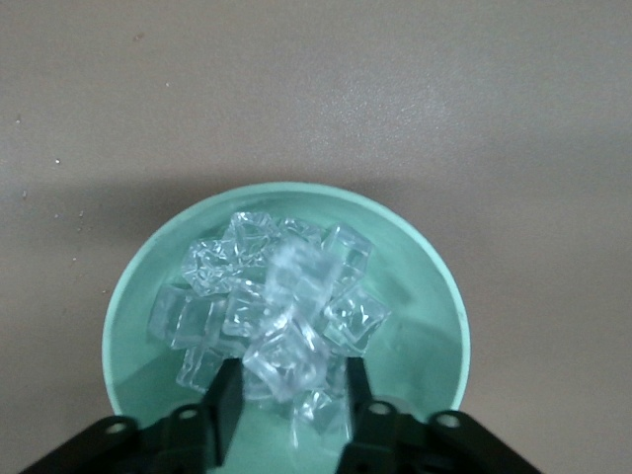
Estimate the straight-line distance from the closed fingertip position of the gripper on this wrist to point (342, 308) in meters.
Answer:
0.036

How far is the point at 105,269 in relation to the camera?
186mm

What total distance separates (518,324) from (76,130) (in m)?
0.237

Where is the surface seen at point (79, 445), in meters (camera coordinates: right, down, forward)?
(-0.063, 0.055, 0.100)

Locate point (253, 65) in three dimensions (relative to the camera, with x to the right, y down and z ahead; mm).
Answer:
(-29, -77, 170)

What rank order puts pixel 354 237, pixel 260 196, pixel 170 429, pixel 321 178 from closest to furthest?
pixel 170 429
pixel 260 196
pixel 354 237
pixel 321 178

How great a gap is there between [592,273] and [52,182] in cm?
27.0

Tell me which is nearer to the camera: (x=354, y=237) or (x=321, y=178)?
(x=354, y=237)

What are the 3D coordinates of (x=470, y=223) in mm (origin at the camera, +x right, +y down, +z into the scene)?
(75, -7, 188)

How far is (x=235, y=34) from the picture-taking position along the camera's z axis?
0.167 metres

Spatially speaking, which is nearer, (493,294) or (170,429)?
(170,429)

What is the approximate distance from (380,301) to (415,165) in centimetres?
6.7

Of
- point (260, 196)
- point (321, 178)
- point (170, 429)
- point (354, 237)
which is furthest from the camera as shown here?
point (321, 178)

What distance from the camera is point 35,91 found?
0.169 metres

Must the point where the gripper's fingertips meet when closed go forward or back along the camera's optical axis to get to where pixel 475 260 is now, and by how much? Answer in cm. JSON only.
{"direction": "forward", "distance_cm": 2.8}

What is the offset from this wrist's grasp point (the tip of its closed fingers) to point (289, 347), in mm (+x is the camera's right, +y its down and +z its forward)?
(-2, -12, 3)

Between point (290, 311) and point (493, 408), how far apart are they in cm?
13.3

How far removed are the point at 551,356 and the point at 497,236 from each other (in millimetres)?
76

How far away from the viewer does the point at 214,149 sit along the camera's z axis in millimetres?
177

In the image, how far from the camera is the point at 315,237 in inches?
6.19

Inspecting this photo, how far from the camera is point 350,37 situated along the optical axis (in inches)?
6.67

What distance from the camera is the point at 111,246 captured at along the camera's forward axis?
184mm

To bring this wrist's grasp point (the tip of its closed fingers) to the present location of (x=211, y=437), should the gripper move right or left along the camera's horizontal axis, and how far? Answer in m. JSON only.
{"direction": "left", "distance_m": 0.022}

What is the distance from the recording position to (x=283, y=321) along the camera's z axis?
165mm

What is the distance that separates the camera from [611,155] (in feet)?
0.604

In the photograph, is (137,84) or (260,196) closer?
(260,196)

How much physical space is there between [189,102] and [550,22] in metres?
0.167
